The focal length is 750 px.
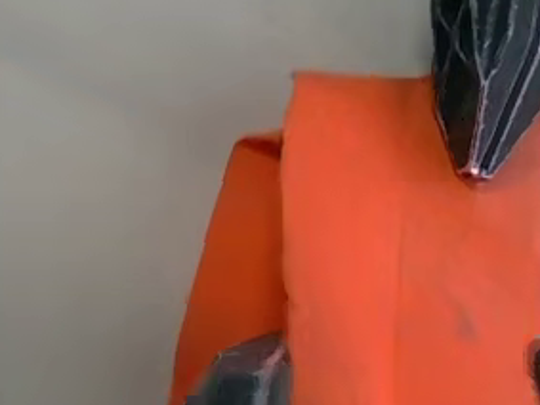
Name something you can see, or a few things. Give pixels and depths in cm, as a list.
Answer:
- paper [418, 369]: 12.5 cm

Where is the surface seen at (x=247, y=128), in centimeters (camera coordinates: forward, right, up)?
(15.3, -0.4, 1.4)

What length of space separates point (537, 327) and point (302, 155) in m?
0.058

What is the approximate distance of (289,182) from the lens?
13.7 cm

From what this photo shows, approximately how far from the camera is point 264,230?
0.134 metres

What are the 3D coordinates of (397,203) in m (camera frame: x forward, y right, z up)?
(0.144, 0.025, 0.000)

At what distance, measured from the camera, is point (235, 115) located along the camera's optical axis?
15.3 cm

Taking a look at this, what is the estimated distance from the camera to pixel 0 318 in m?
0.114

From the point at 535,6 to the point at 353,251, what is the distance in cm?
7.0

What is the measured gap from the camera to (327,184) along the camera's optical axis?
14.0 cm

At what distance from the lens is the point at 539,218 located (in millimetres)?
163

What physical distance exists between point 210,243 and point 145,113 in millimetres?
29

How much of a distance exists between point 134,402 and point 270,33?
8.9 centimetres

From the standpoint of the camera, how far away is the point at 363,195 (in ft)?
0.463

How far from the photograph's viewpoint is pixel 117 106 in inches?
5.57
